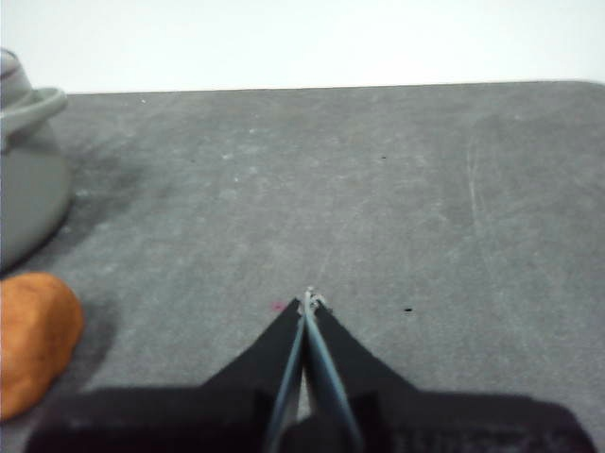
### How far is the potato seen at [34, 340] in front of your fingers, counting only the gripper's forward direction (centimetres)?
Still 7 cm.

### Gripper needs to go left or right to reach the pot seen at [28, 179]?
Left!

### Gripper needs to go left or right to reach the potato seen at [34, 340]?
The potato seen at [34, 340]? left.

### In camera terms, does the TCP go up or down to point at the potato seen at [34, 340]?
That's a move down.

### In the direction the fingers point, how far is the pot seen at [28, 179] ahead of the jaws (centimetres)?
The pot seen at [28, 179] is 20 cm ahead.

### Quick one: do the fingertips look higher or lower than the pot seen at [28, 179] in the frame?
The fingertips are lower in the frame.

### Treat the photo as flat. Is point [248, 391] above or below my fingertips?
Point [248, 391] appears below the fingertips in the photo.

